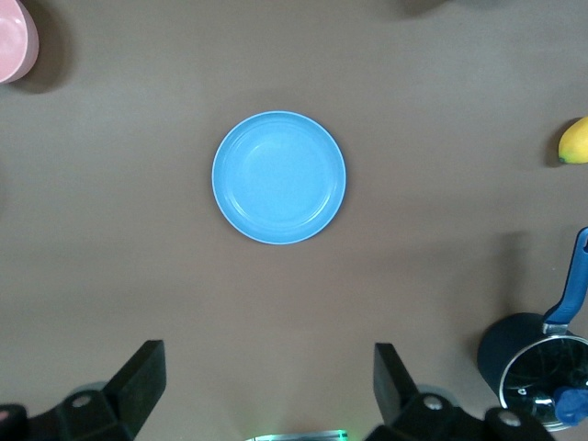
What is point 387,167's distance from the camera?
550 mm

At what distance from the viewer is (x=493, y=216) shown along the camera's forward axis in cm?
56.9

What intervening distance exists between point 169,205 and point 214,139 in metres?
0.127

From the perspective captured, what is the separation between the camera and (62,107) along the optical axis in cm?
52.5

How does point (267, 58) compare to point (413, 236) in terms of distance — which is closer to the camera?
point (267, 58)

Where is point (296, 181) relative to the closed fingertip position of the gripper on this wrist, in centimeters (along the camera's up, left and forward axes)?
(12.2, -1.1, 38.5)

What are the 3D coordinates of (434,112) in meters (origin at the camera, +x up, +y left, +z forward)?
(0.164, -0.207, 0.531)

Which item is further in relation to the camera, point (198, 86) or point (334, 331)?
point (334, 331)

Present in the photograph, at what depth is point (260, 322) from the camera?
1.999 feet

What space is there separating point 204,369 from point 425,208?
0.472m

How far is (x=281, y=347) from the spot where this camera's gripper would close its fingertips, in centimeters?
48.5

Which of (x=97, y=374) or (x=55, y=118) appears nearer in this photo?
(x=55, y=118)

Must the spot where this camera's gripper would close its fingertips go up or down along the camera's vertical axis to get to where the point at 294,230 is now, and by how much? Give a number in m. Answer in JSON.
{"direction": "up", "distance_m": 0.047}

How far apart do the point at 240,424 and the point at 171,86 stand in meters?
0.597

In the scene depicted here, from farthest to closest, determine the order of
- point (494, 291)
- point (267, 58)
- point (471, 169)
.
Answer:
point (494, 291) > point (471, 169) > point (267, 58)

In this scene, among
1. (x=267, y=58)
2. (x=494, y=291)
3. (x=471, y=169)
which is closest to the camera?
(x=267, y=58)

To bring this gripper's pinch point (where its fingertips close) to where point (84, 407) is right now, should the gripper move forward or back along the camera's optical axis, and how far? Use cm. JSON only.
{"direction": "back", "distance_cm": 6.1}

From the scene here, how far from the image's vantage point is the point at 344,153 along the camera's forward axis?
1.788 feet

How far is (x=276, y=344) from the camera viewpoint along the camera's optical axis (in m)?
0.620

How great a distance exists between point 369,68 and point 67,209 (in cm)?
51.6

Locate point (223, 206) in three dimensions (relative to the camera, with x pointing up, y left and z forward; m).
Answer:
(0.024, 0.112, 0.548)

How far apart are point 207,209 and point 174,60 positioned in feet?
0.736

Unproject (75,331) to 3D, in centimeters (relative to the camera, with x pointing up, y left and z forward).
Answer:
(-19.0, 38.3, 61.1)

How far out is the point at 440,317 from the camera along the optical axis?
61.0cm

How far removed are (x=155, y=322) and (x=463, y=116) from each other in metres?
0.599

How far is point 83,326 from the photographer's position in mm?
609

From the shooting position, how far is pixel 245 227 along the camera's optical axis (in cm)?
55.8
